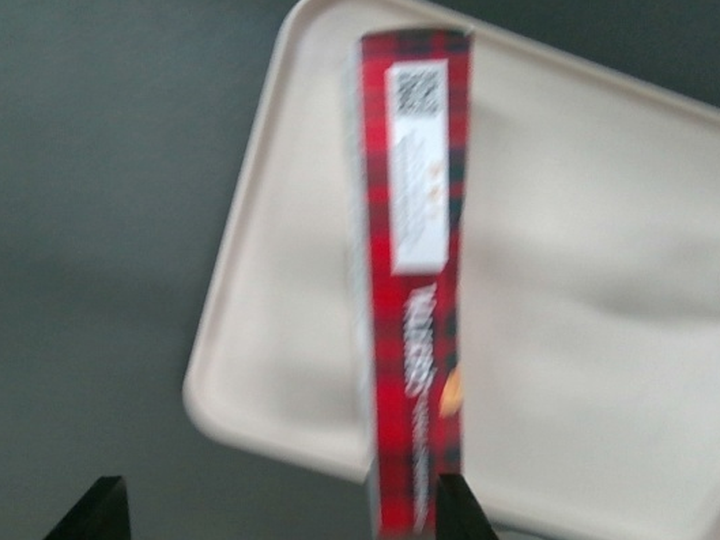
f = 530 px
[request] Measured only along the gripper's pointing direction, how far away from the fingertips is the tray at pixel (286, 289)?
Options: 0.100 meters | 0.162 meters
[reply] 0.162 meters
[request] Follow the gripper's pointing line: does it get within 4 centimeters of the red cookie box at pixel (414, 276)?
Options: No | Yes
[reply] No
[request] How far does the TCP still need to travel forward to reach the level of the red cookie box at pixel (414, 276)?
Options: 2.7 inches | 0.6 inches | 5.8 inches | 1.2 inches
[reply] 2.7 inches
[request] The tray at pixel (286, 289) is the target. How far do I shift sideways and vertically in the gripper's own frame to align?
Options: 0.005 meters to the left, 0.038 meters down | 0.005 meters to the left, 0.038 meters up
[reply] 0.005 meters to the left, 0.038 meters up
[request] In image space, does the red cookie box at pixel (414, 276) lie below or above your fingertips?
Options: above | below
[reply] above
